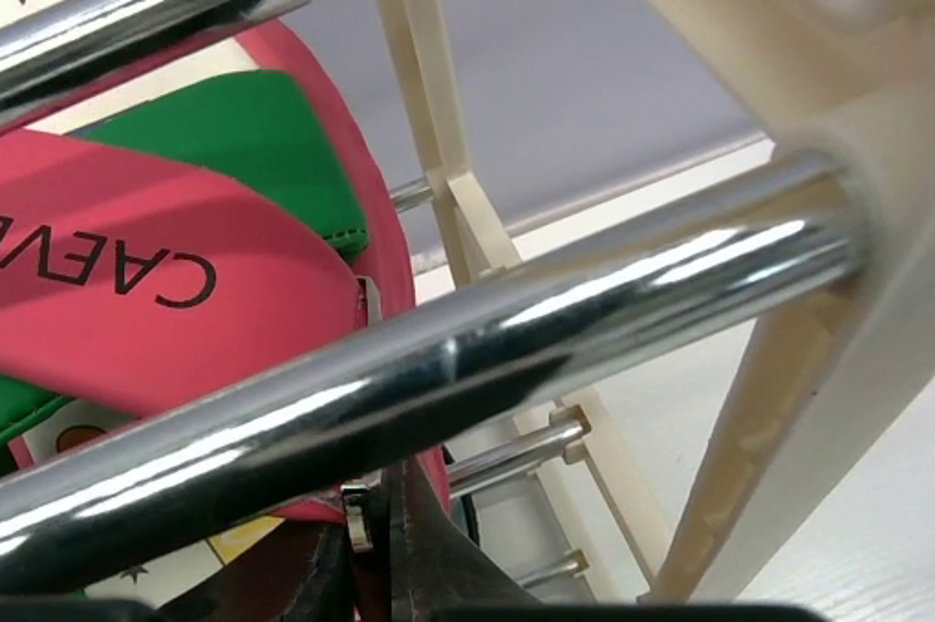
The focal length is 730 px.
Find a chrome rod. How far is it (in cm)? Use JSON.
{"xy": [773, 235], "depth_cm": 4.9}
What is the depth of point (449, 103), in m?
0.237
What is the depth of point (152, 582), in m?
0.146
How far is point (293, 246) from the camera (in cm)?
11.2
